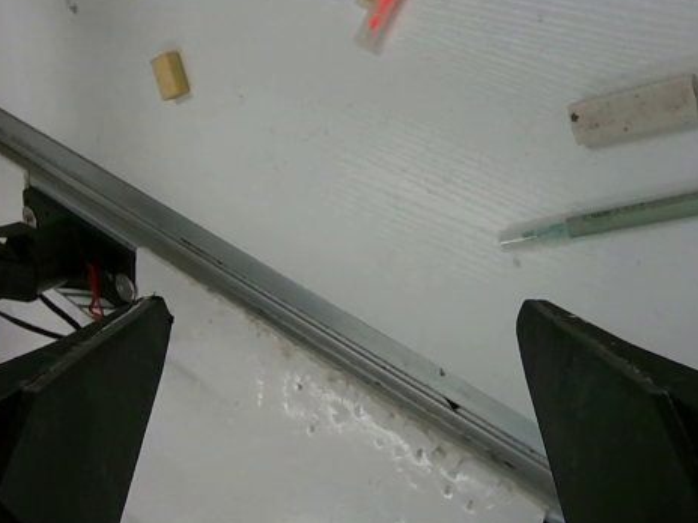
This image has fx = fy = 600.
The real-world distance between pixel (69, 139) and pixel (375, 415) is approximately 15.7 inches.
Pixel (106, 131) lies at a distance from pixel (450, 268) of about 13.9 inches.
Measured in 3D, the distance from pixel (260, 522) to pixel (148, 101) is 15.7 inches.
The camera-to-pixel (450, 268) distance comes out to 14.2 inches.
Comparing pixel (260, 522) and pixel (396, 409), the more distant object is pixel (260, 522).
